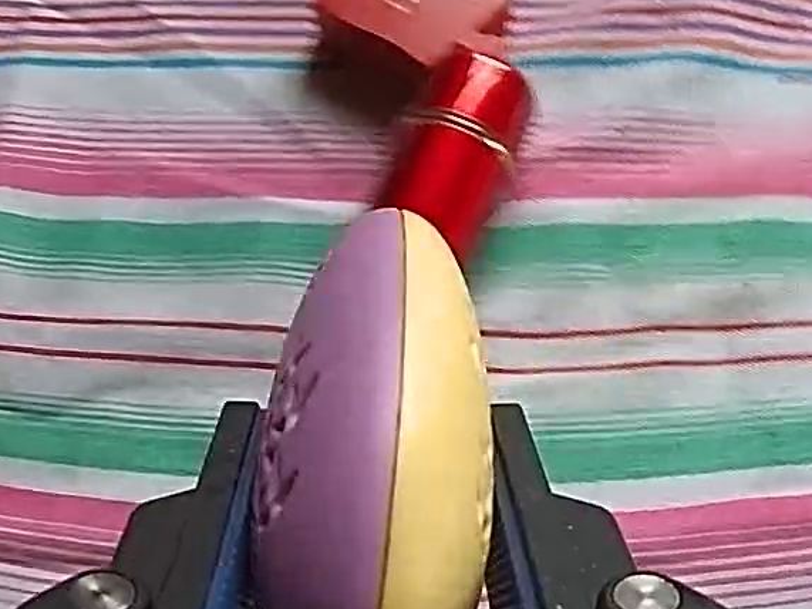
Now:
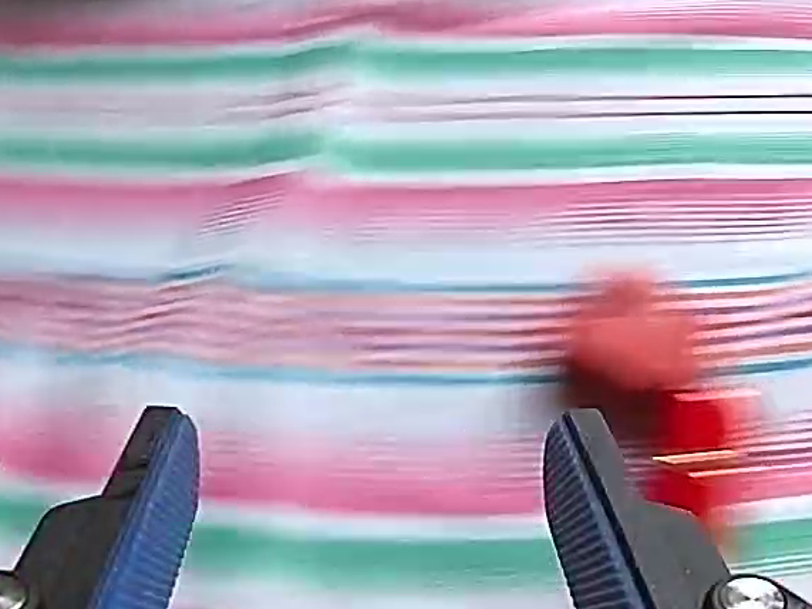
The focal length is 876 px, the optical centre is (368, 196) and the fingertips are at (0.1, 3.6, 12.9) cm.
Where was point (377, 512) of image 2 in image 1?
[110, 193]
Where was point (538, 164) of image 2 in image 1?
out of view
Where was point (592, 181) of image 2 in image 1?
out of view
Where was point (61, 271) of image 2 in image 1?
out of view
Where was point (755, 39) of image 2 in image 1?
out of view
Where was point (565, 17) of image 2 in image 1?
out of view
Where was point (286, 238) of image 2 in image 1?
out of view
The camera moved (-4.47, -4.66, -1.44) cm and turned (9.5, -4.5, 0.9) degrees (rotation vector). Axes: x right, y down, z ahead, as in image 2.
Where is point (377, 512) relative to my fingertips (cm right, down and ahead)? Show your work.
Same point in image 1: (110, 193)
Lens distortion: small
With the camera's turn undone = (110, 193) rotated by (-9.5, 4.5, -0.9) degrees = (182, 342)
Disparity in x = 182 - 377 = -195 px
Pixels from centre = 182 - 368 = -186 px
Depth = (focal length × move right - pixels from centre × move ahead) / disparity = (876 × (-4.47) - (-186) × (-1.44)) / (-195) = (-3915.72 - 267.84) / (-195) = -4183.56 / (-195) = 21.5 cm
Right of the camera ≈ 0.2 cm
Down from the camera ≈ 8.1 cm
Offset = (right, down, depth) - fingertips = (0.2, 8.1, 21.5) - (0.1, 3.6, 12.9) = (0.1, 4.5, 8.6) cm
If I closed now, would that point be between the fingertips? no
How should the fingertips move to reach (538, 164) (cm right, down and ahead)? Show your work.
Same point in image 1: out of view, so can't triangulate
Depth ≈ 27.9 cm
Right of the camera = (x - centre x) × depth / focal length = (538 - 368) × 27.9 / 876 = 5.4 cm
Down from the camera = (y - centre y) × depth / focal length = (164 - 196) × 27.9 / 876 = -1.0 cm
Offset = (right, down, depth) - fingertips = (5.4, -1.0, 27.9) - (0.1, 3.6, 12.9) = (5.3, -4.6, 15.0) cm
If I closed now, would that point be between the fingertips? no
